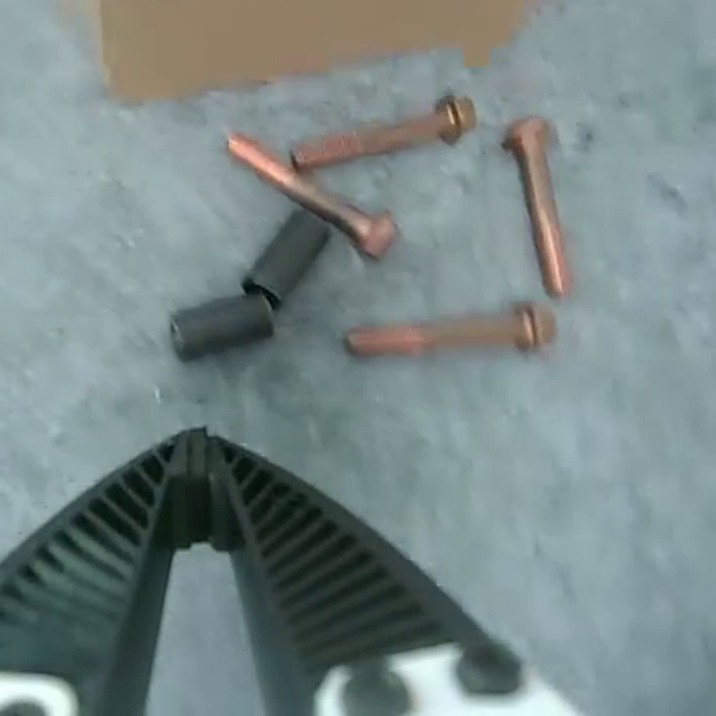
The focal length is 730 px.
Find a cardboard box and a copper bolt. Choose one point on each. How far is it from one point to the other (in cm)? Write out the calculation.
Cardboard box: at (192, 13), depth ≈ 24.6 cm
Copper bolt: at (372, 232), depth ≈ 26.3 cm
Difference across the image ≈ 9.5 cm
Depth difference = 26.3 − 24.6 = 1.7 cm
Distance = √(difference across the image² + depth difference²) = √(9.5² + 1.7²) = 9.7 cm
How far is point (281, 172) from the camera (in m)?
0.275
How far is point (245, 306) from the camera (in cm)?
24.7
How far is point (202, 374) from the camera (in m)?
0.254
